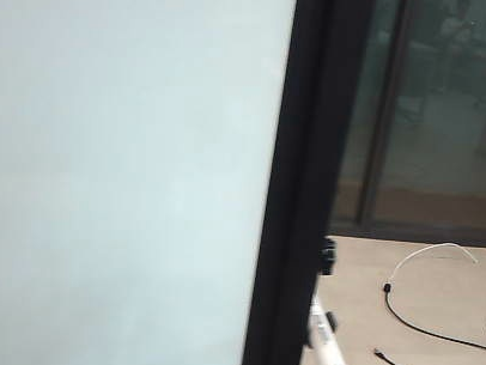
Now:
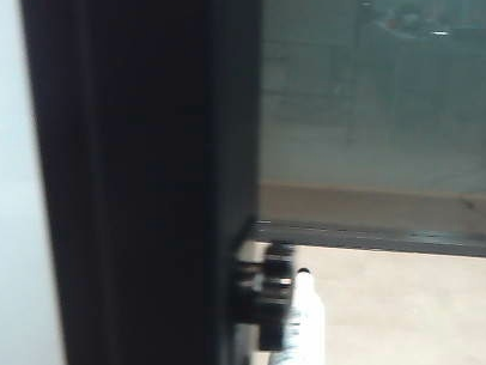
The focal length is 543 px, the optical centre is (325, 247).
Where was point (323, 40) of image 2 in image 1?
hidden
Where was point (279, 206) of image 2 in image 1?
hidden
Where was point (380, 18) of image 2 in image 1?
hidden
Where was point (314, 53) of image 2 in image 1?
hidden
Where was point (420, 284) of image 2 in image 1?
hidden
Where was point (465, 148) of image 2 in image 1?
hidden
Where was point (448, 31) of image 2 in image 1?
hidden
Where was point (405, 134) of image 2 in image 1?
hidden
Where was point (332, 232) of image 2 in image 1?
hidden
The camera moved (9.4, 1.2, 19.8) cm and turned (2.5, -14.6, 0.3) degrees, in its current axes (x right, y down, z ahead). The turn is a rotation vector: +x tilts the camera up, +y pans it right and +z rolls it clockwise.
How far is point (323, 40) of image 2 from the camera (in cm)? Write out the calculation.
Same point in image 1: hidden, so can't triangulate
Estimated depth ~ 187.3 cm
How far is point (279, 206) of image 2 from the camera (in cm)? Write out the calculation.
Same point in image 1: hidden, so can't triangulate
Estimated depth ~ 214.9 cm
